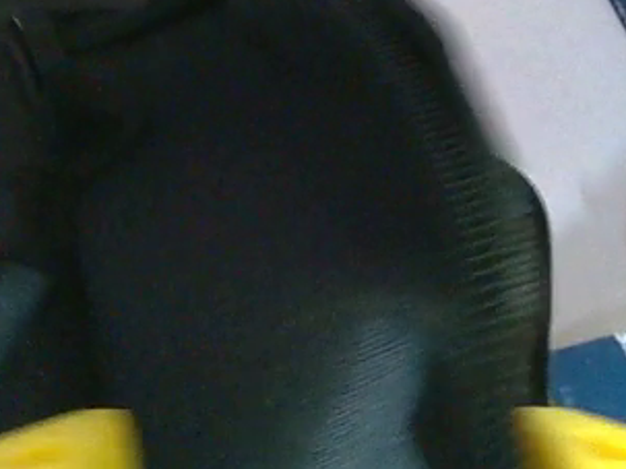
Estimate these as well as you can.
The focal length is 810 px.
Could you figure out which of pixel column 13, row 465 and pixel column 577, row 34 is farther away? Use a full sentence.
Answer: Of pixel column 13, row 465 and pixel column 577, row 34, the camera is farther from pixel column 577, row 34.
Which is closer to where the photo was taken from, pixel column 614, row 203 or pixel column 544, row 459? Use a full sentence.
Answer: Between pixel column 614, row 203 and pixel column 544, row 459, the one more in the foreground is pixel column 544, row 459.
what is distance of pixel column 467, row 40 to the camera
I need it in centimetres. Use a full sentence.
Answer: The scene depth at pixel column 467, row 40 is 41.1cm.
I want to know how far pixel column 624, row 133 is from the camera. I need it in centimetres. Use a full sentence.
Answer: The estimated depth of pixel column 624, row 133 from the camera is 42.1cm.
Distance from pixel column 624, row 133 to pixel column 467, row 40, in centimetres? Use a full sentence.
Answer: The distance from pixel column 467, row 40 to pixel column 624, row 133 is 9.6cm.
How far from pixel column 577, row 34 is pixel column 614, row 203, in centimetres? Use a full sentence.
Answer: The real-world distance between pixel column 614, row 203 and pixel column 577, row 34 is approximately 9.7cm.
